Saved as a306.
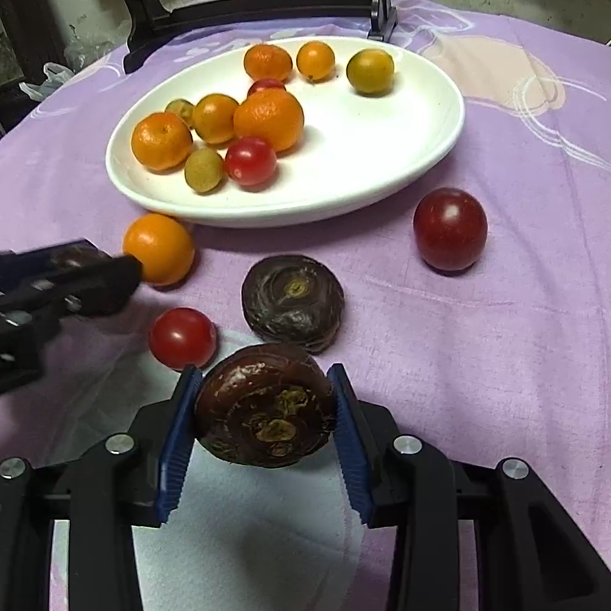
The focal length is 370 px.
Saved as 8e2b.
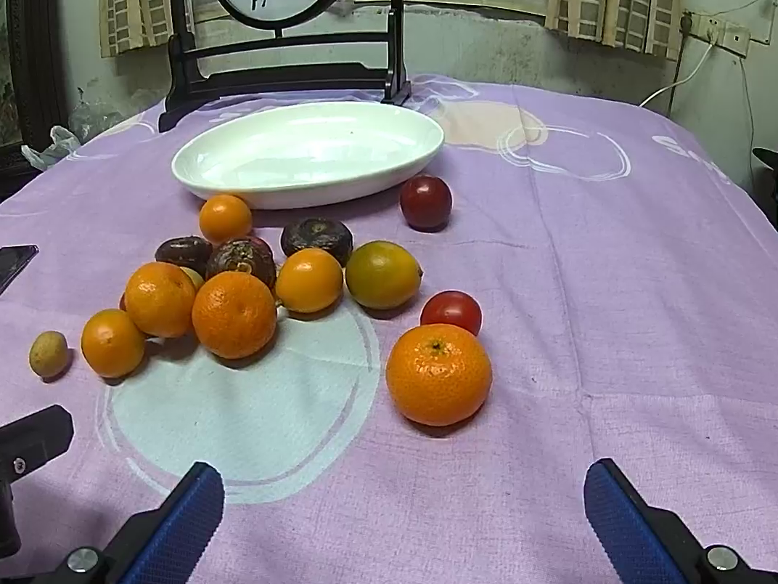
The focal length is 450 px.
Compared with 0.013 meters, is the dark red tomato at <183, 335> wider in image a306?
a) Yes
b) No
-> a
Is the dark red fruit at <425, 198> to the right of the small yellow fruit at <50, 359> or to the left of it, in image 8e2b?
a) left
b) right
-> b
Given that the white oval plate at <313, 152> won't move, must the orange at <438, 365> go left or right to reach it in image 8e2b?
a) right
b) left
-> b
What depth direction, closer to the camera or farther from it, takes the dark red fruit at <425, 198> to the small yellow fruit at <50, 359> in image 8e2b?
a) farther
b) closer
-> b
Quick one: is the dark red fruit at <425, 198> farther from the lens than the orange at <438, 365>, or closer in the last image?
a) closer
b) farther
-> b
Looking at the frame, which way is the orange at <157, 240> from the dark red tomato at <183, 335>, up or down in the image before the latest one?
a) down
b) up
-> b
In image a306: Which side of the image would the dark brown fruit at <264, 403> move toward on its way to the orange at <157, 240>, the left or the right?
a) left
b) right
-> a
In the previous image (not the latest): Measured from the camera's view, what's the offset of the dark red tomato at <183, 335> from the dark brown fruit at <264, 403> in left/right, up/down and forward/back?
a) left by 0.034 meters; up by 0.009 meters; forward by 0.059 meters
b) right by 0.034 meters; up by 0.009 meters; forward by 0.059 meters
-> a
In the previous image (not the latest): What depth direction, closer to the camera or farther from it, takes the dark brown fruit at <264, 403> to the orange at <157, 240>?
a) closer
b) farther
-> b
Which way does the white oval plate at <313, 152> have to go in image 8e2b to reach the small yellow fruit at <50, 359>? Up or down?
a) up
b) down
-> b
